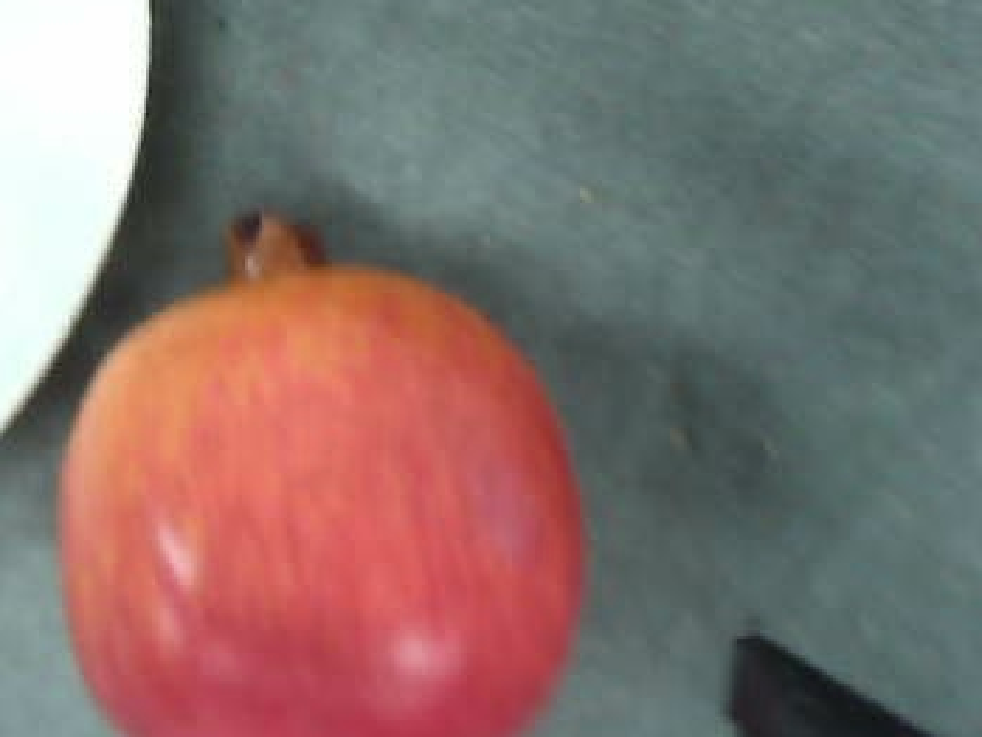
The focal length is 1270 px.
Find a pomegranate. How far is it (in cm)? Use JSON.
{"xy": [324, 530], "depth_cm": 15.2}
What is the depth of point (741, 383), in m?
0.223
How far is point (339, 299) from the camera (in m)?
0.169
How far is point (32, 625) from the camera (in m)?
0.229
